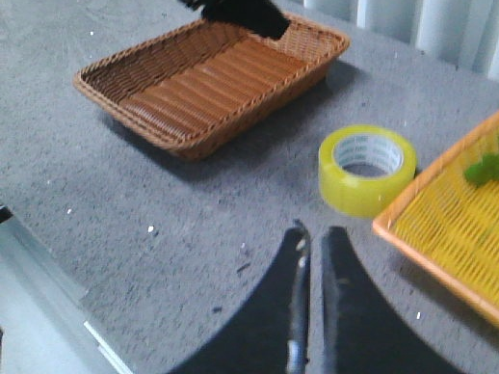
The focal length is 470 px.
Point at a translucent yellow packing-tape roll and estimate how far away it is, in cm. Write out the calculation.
Location: (354, 195)
Edges: (319, 171), (414, 171)
Size in the image = 414 - 319 = 95 px
Real size ~ 10.5 cm
Distance = focal length * real size / size in the image = 470 * 10.5 / 95 = 51.9 cm
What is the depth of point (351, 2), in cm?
88.8
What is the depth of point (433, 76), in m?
0.746
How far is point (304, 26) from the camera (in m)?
0.742
